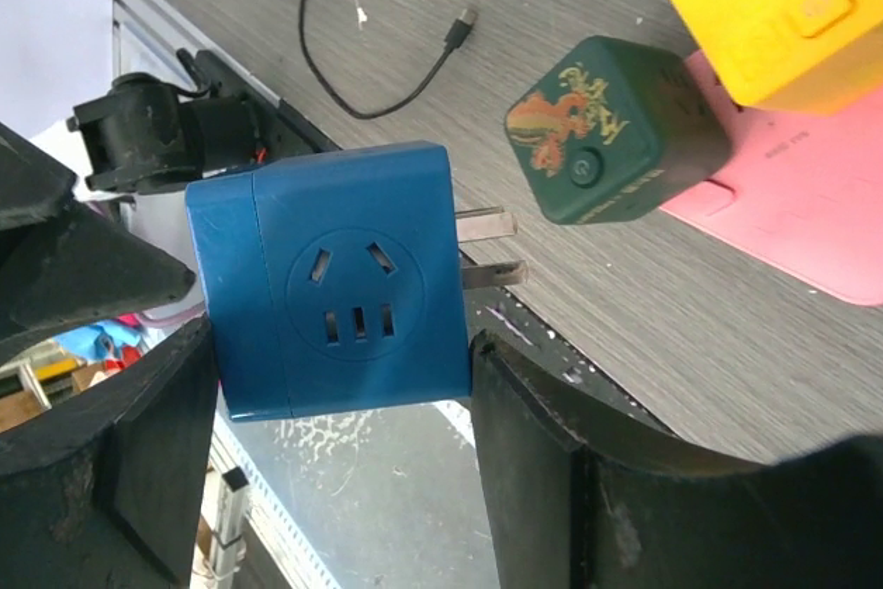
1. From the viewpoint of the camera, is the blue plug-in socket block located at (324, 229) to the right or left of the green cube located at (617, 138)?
left
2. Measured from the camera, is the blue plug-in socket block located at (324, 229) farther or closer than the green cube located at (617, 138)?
closer
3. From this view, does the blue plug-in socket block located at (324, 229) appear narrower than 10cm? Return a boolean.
true
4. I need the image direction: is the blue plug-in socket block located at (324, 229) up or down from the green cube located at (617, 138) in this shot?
down
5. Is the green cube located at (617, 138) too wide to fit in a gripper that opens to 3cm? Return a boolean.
true
